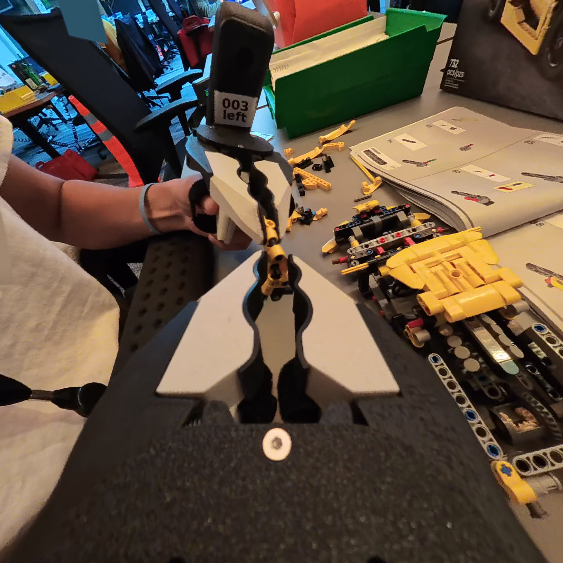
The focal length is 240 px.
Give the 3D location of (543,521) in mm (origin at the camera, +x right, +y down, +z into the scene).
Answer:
(142, 130, 128)

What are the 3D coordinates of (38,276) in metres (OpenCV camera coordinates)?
(-0.237, -0.005, 0.231)

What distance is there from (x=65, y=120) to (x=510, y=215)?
17.846 ft

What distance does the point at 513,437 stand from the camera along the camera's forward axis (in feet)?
0.44

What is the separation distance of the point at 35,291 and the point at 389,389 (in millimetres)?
310

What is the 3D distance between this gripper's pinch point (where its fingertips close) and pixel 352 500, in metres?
0.12

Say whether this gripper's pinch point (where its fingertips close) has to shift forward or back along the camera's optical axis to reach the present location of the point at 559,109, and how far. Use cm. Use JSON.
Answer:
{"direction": "forward", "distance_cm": 15.4}

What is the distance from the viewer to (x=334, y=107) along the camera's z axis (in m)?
0.44

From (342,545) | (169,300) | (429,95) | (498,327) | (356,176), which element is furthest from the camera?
(429,95)

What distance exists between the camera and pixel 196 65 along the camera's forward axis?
95.44 inches

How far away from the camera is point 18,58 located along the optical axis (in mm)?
3884

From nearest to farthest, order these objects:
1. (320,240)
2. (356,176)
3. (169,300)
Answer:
(169,300) < (320,240) < (356,176)

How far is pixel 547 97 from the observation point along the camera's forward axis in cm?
31.2

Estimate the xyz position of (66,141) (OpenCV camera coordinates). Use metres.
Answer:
(-3.103, -2.017, 3.403)

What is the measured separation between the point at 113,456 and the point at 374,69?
564 millimetres

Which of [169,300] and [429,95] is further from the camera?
[429,95]

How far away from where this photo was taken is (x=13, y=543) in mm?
171

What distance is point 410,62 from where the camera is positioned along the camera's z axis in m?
0.40

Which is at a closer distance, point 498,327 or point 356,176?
point 498,327

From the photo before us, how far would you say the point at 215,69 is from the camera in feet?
0.64

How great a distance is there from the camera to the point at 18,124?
252.0 cm

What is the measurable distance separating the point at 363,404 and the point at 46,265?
1.050 ft

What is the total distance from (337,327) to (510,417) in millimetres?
153

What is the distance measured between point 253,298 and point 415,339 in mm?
127

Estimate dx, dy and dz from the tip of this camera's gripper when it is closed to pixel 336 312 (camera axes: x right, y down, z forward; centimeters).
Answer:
(2.2, 2.7, -6.2)

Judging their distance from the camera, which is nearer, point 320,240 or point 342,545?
point 342,545

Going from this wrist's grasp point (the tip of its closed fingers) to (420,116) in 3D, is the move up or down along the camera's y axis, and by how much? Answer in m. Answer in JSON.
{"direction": "up", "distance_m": 0.270}
